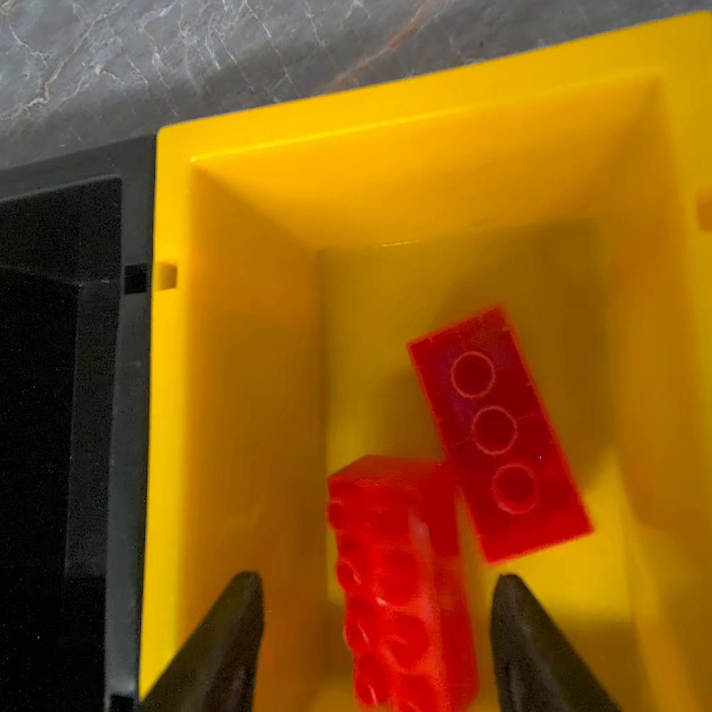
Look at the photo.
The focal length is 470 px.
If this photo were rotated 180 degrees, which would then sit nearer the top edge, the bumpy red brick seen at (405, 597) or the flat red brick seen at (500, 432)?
the bumpy red brick

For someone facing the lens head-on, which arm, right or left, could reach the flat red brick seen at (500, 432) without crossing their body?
left

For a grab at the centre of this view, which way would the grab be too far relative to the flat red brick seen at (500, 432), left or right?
left

